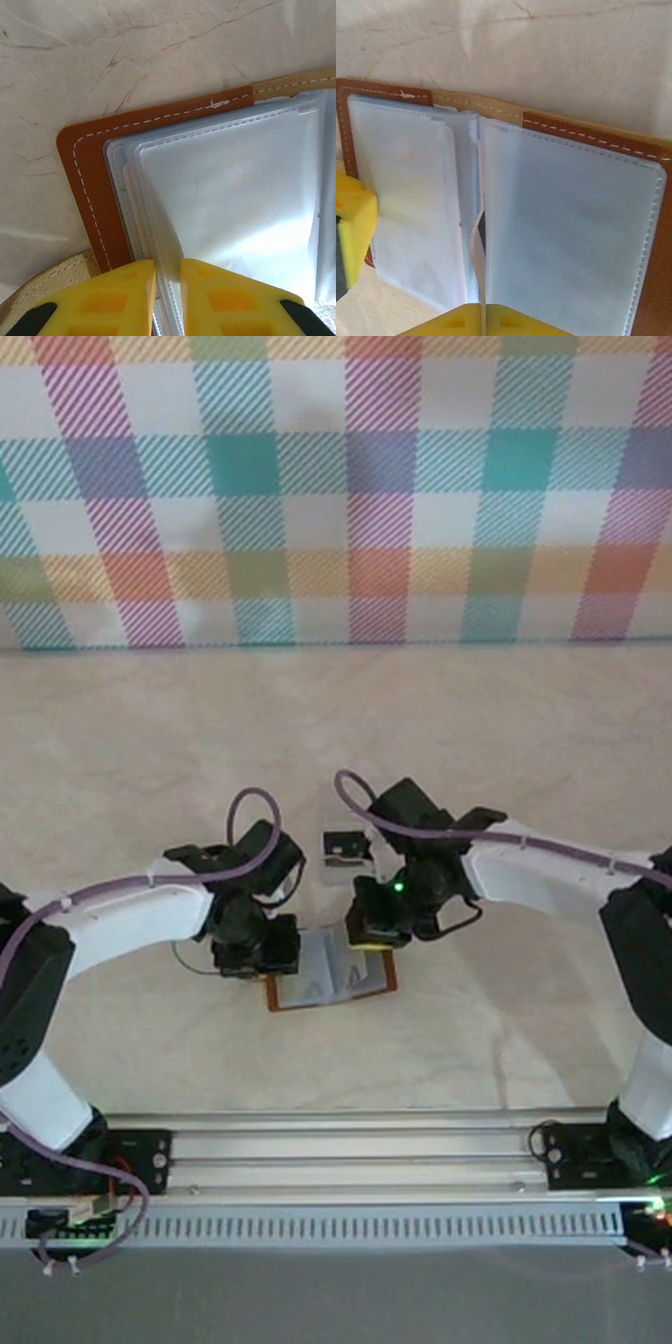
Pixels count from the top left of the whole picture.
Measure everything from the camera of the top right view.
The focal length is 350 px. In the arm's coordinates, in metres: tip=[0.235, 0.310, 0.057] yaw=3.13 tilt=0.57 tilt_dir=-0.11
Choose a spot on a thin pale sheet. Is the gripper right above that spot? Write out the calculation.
Thin pale sheet: pixel (478, 248)
Spot straight below the gripper: (535, 261)
Gap right in the image ~ -0.022 m
Gap up in the image ~ -0.001 m
Image right, in the arm's axes = (cos(yaw), sin(yaw)) = (cos(3.13), sin(3.13)) = (-1.000, 0.012)
Image up, in the arm's axes = (-sin(yaw), cos(yaw)) = (-0.012, -1.000)
Move = gap right * image right + gap up * image up = -0.022 * (-1.000, 0.012) + (-0.001) * (-0.012, -1.000) = (0.022, 0.001) m
New position = tip + move = (0.235, 0.310) + (0.022, 0.001) = (0.257, 0.311) m
Distance to move = sqrt(0.022**2 + 0.001**2) = 0.022 m
Lined up (within 0.02 m)? 0.022 >= 0.02, so no
